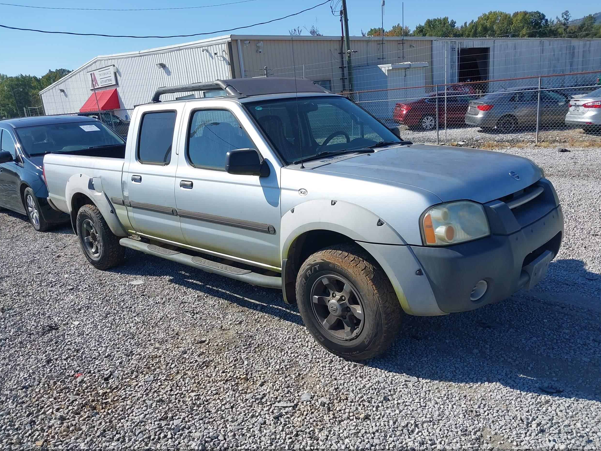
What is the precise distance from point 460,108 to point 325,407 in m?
17.7

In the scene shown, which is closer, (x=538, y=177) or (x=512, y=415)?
(x=512, y=415)

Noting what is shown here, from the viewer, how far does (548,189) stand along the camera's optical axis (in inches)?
149

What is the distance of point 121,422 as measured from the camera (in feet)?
10.3

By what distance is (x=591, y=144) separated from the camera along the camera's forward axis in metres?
12.6

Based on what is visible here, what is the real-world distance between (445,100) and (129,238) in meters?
11.2

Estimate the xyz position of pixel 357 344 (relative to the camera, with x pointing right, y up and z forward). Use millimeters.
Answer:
(404, -847, 3446)

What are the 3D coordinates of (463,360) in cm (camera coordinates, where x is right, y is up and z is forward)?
(119, -98, 352)

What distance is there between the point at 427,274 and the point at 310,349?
1.29 meters

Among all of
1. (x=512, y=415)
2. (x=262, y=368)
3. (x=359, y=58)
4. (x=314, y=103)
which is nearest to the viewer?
(x=512, y=415)

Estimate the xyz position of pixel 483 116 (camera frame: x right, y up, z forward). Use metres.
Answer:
(6.04, 3.61, 16.05)

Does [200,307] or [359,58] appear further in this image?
[359,58]

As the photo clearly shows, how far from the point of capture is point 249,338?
4087 millimetres

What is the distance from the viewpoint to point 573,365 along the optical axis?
3.32 metres

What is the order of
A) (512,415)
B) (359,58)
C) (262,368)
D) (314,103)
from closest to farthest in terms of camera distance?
(512,415) < (262,368) < (314,103) < (359,58)

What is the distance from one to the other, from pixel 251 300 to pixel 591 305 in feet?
10.1

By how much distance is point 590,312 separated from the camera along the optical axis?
4026 mm

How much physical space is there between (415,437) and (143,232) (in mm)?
3667

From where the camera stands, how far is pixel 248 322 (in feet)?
14.4

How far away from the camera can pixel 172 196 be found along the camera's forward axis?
467cm

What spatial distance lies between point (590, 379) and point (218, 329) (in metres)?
2.86

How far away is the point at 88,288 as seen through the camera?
220 inches

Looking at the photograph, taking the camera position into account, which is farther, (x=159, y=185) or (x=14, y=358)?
(x=159, y=185)
